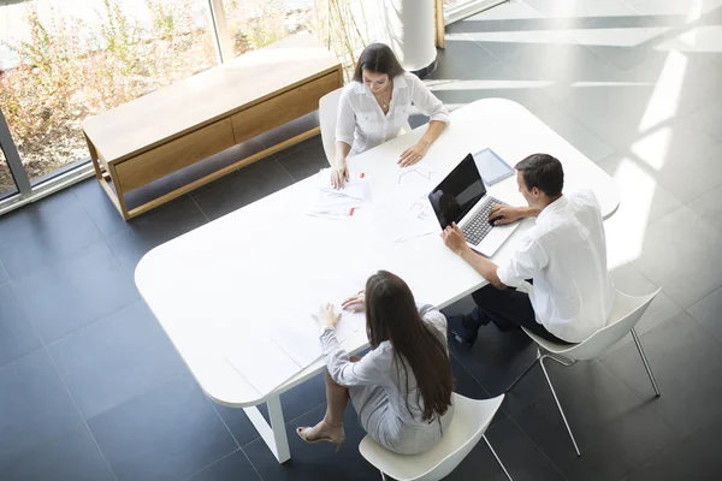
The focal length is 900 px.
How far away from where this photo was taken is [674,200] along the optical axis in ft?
17.0

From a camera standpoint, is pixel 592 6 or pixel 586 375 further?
pixel 592 6

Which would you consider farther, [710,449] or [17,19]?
[17,19]

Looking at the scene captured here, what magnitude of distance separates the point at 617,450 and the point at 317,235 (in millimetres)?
1652

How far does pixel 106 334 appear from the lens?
468cm

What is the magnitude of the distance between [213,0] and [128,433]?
8.63 feet

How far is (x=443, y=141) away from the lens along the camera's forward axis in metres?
4.43

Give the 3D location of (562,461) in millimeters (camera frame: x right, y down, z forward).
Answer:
(895, 980, 4008)

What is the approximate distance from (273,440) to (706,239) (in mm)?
2619

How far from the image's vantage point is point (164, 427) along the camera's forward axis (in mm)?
4262

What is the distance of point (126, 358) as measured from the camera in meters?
4.57

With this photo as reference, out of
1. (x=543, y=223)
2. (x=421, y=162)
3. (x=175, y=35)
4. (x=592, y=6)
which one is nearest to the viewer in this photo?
(x=543, y=223)

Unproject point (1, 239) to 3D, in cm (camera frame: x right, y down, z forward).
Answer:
(-207, 0, 519)

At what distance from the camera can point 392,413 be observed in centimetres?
342

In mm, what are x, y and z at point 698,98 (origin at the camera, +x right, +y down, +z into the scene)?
(2180, -921, 5832)

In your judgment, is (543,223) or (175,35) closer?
(543,223)

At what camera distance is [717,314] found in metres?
4.56

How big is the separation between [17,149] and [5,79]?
0.46 meters

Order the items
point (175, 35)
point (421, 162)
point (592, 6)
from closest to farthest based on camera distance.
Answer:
point (421, 162)
point (175, 35)
point (592, 6)

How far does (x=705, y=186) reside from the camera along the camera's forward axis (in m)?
5.24

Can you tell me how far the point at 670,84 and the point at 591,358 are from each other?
2.58 m

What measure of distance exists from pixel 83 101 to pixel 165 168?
2.13ft

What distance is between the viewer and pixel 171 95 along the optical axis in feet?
17.8
